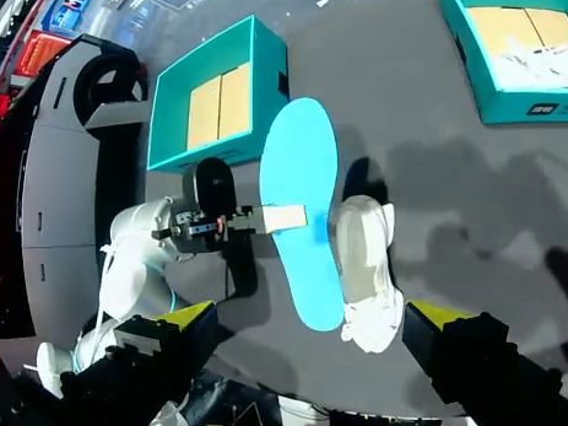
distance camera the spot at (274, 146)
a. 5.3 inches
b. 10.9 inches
b.
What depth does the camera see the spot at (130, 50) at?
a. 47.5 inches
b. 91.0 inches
b.
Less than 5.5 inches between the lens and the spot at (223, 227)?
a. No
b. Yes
a.
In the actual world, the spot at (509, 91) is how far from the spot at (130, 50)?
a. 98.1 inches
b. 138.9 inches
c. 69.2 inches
b.
